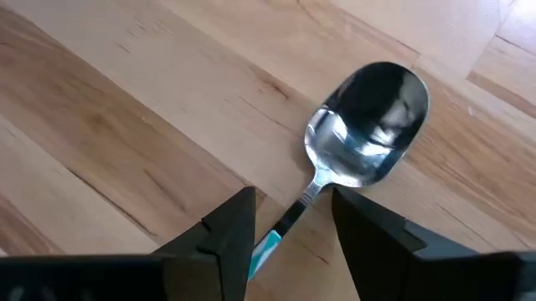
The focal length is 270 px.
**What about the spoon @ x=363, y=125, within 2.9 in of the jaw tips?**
Yes.

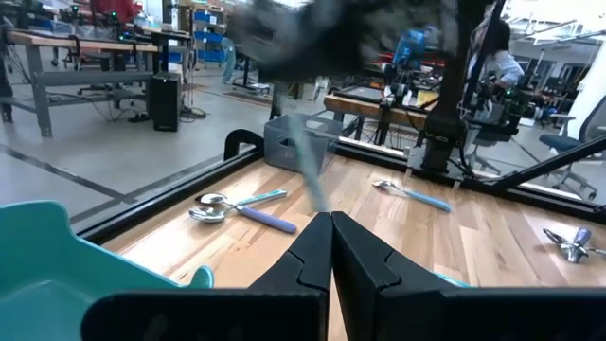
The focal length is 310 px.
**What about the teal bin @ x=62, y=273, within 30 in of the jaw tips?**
Yes.

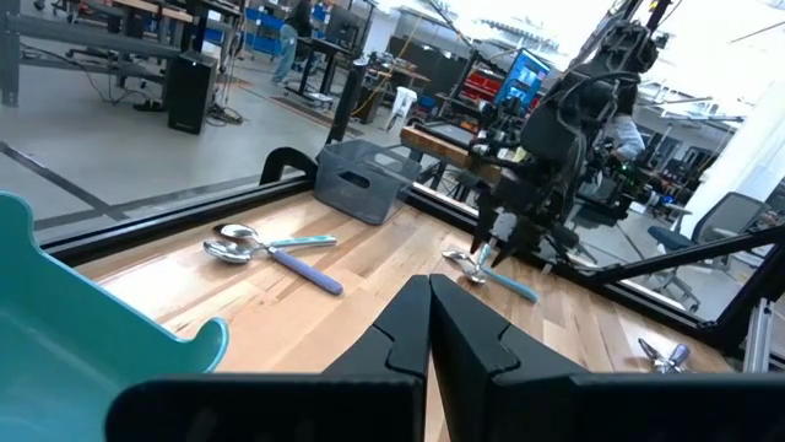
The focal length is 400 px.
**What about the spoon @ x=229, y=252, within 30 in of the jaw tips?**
Yes.

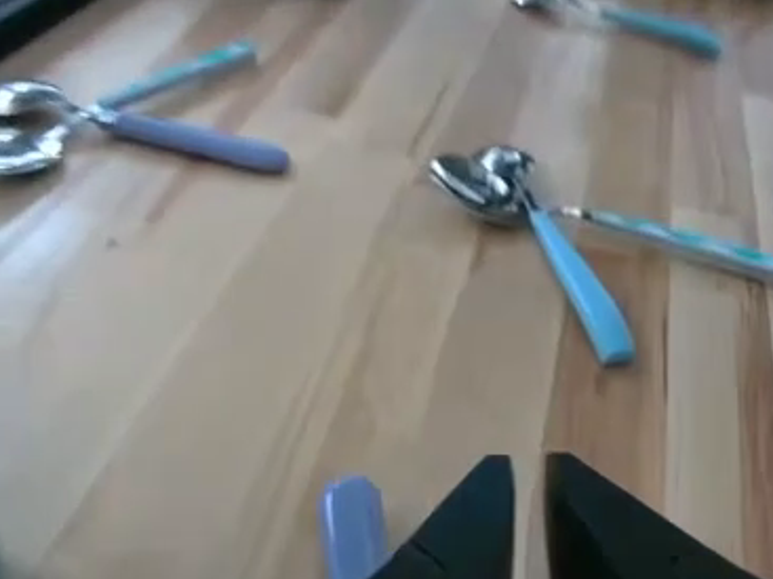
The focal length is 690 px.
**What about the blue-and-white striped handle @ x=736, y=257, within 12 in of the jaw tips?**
Yes.

